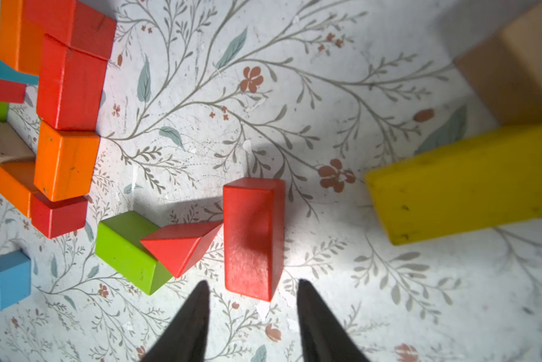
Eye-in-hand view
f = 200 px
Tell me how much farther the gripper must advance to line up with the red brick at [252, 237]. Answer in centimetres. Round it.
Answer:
2
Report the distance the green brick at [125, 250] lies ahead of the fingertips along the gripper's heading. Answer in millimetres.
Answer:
48
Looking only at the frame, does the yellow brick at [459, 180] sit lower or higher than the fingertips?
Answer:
higher
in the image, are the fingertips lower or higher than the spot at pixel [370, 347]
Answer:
higher
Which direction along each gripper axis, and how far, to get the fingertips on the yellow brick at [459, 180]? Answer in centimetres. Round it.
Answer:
8 to the right, 5 up, 1 forward
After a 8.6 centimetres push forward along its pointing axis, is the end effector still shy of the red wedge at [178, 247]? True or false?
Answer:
false
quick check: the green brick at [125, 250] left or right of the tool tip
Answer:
left
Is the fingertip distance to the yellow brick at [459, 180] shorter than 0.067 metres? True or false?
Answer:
false
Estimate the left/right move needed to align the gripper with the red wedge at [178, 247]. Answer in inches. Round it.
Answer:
2 to the left
